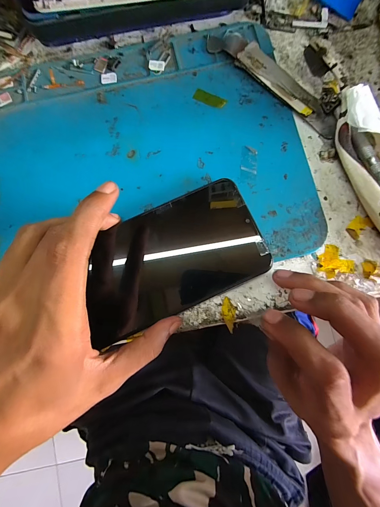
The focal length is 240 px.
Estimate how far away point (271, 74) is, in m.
0.19
